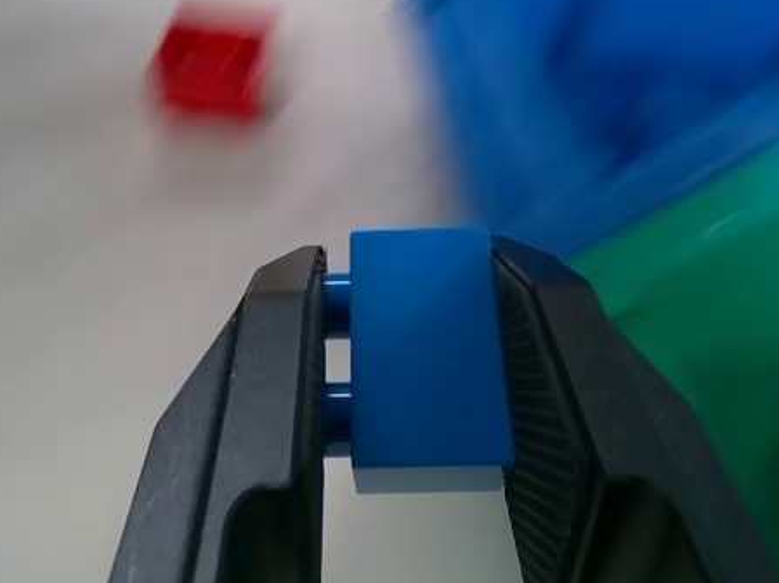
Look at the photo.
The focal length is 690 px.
In pixel coordinates, is x of the red block seen at (209, 63) minus x of the blue block seen at (429, 384) negative or positive?
Negative.
Scanning upward from the bottom edge of the image, which of the red block seen at (209, 63) or the blue block seen at (429, 384) do you hit last?
The red block.
Seen by the camera, which item is not farther left, the red block seen at (209, 63) or the blue block seen at (429, 384)?
The blue block.
If the photo were read like a map with north at the top, which of the red block seen at (209, 63) or the blue block seen at (429, 384) would be further south?
The blue block.
